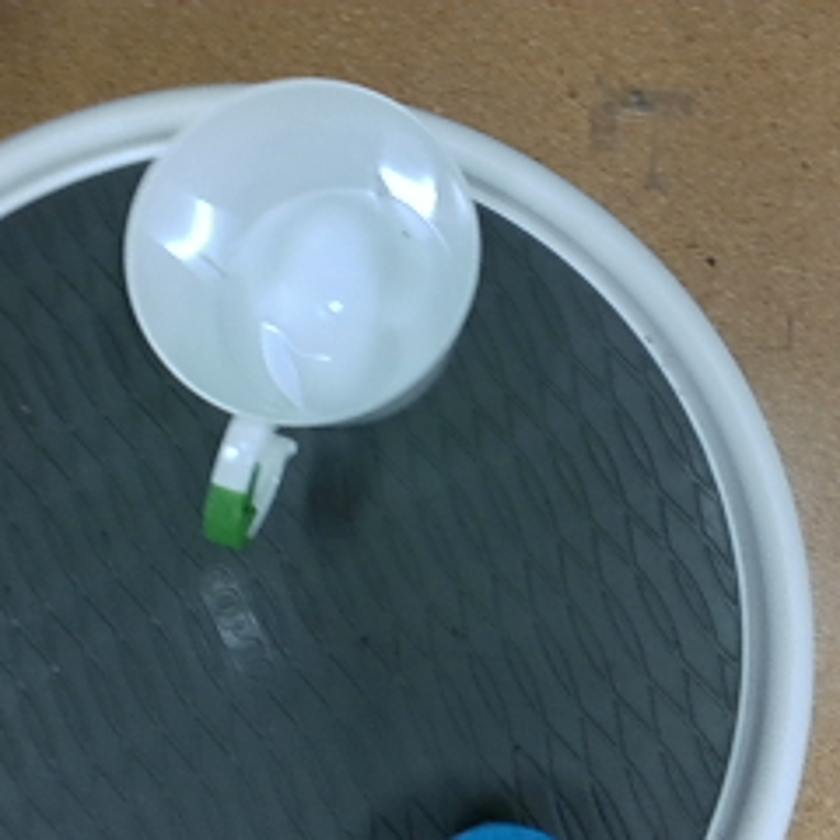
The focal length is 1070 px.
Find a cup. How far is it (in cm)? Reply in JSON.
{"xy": [302, 232], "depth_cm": 27.2}
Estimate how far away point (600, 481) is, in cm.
29.3
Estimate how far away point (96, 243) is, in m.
0.31
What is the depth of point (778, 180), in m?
0.48
